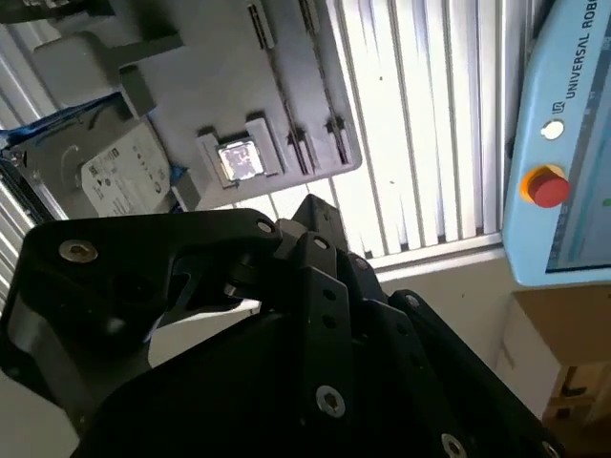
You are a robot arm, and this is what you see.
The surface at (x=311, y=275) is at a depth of 95 millimeters.
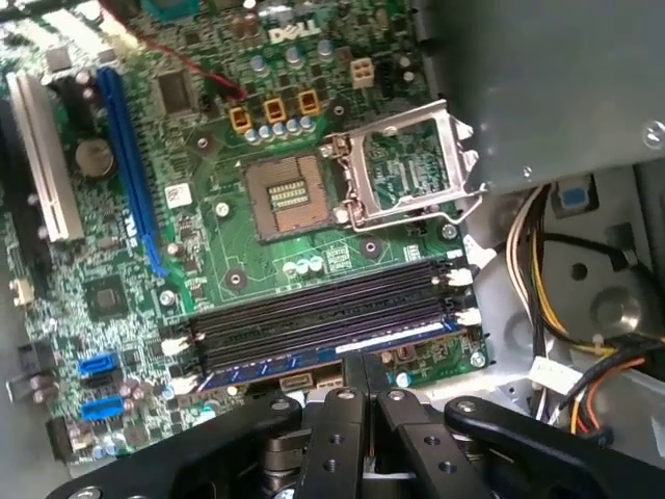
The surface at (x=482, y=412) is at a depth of 107 millimeters.
